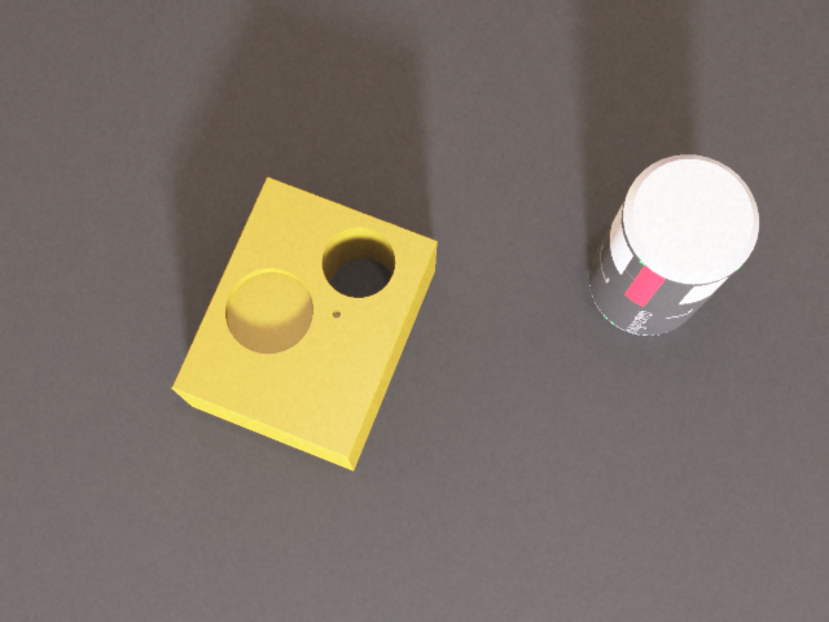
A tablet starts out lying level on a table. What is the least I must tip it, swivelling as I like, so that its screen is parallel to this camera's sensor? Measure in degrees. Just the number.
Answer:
14
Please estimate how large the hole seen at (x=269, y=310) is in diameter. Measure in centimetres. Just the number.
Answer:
4.7
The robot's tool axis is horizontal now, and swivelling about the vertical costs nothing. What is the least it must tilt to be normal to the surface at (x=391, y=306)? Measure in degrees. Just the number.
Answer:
90
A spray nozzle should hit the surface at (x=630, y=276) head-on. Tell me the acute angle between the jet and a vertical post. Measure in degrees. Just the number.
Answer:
90
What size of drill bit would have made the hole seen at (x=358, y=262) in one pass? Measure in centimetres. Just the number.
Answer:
3.9
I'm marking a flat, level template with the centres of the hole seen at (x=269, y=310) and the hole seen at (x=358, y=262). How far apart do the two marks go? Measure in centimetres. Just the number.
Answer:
5.4
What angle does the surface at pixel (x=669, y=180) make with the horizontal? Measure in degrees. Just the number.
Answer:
0
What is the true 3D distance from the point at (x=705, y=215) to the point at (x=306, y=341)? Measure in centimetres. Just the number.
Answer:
21.3
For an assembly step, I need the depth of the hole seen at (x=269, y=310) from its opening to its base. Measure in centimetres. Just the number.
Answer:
0.7
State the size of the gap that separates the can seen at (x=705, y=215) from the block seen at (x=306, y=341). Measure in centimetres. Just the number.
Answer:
9.0
